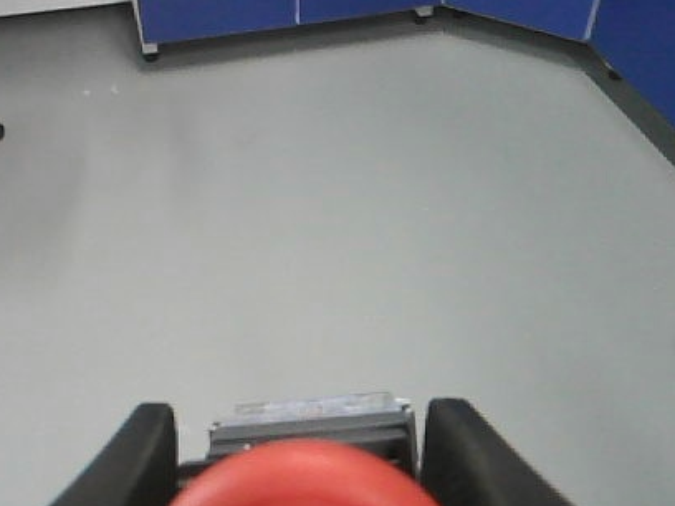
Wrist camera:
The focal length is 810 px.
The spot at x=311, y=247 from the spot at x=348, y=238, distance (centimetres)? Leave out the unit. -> 7.6
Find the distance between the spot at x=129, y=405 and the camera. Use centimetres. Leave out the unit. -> 131.0
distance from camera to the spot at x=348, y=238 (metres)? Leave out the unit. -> 1.615
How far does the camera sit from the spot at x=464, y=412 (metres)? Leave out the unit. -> 0.113
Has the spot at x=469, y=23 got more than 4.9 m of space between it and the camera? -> nope
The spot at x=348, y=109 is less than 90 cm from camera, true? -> nope
